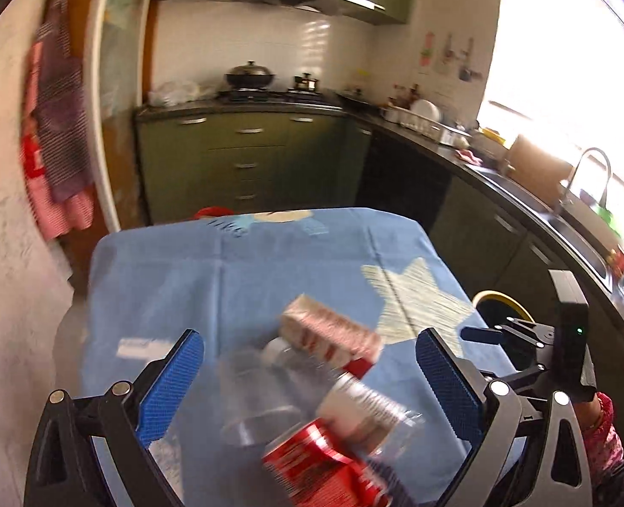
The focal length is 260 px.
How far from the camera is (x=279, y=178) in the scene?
163.8 cm

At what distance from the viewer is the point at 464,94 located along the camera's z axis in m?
1.225

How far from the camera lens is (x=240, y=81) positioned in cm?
130.2

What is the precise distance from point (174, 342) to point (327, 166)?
1.621 metres

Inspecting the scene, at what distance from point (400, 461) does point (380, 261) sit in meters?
0.327

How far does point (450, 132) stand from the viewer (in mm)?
1179

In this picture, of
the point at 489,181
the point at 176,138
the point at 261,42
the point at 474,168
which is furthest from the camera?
the point at 261,42

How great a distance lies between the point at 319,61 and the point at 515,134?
1.489 m

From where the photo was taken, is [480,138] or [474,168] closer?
[474,168]

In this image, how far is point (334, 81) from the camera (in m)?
1.803

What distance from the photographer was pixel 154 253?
14.42 inches

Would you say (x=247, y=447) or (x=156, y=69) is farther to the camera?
(x=156, y=69)

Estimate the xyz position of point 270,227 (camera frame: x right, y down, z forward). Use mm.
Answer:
(-72, -45, 449)

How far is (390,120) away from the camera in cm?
149.9

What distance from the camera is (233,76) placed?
127.0 centimetres

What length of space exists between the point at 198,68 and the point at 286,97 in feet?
2.223

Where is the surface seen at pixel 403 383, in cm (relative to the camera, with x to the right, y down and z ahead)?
(11.3, 15.8, 28.1)

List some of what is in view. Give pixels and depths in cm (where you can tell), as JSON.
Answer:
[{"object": "clear bottle", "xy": [364, 407]}, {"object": "crushed red can", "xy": [330, 479], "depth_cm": 14.8}, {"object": "sink", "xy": [577, 243]}, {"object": "blue star-print tablecloth", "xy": [292, 257], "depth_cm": 42.3}, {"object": "pink-and-red carton", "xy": [330, 334], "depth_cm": 26.7}, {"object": "clear plastic cup", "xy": [253, 402]}]
